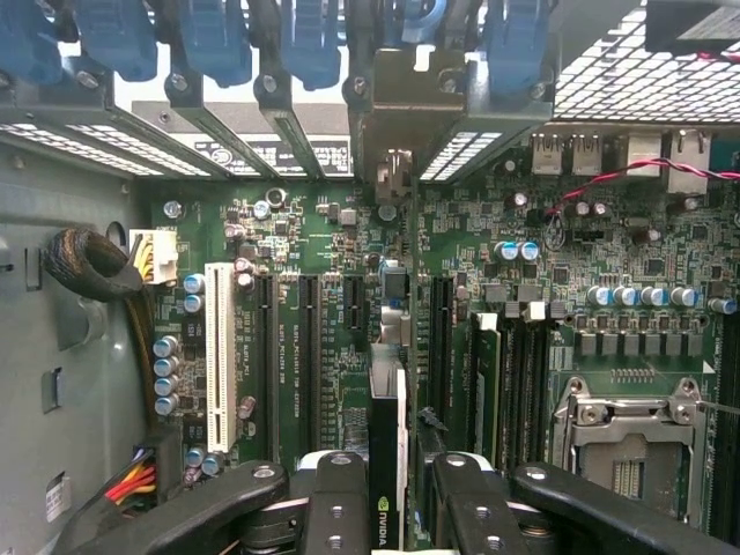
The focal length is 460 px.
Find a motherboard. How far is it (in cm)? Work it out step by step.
Location: (553, 328)
Edge pixels: (157, 363), (728, 331)
Span in pixels = sqrt((728 - 157)^2 + (363 - 331)^2) = 572 px
True span: about 27.5 cm
Distance from the camera = focal length * true span / span in pixels = 460 * 27.5 / 572 = 22.1 cm
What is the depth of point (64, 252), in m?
0.15
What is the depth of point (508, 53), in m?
0.09
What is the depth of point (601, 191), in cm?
20.8
